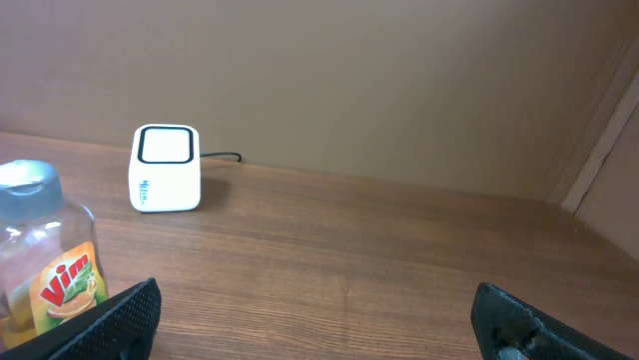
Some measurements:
Prompt: To touch the scanner, would the camera have to travel farther than the bottle at (45, 261) is from it?
A) no
B) yes
Response: B) yes

Prompt: With x growing to the right, is centre_x minus the scanner's x greater than zero?
A) yes
B) no
Response: A) yes

Prompt: If you spun the picture half a turn, which of the scanner or the bottle at (45, 261) would sit higher in the frame?
A) the bottle
B) the scanner
Response: A) the bottle

Prompt: Is there more horizontal room between the bottle at (45, 261) and the right edge of the photo than between it and the left edge?
A) no
B) yes
Response: B) yes

Prompt: After spinning the image a half circle, would the scanner lie right or left of centre?
A) left
B) right
Response: B) right

